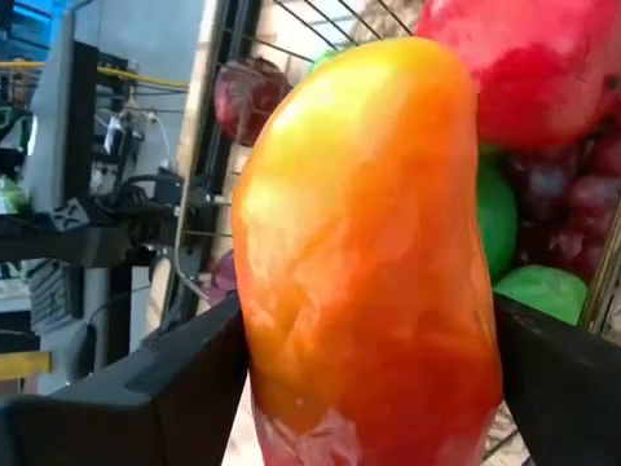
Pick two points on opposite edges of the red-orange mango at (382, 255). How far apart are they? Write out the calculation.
Actual span ≈ 4.9 cm
Edge pixels: (236, 269), (481, 247)
Span in the image = √((481 − 236)² + (269 − 247)²) = 246 px
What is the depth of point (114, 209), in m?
0.49
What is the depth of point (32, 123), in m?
0.99
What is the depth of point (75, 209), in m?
0.46
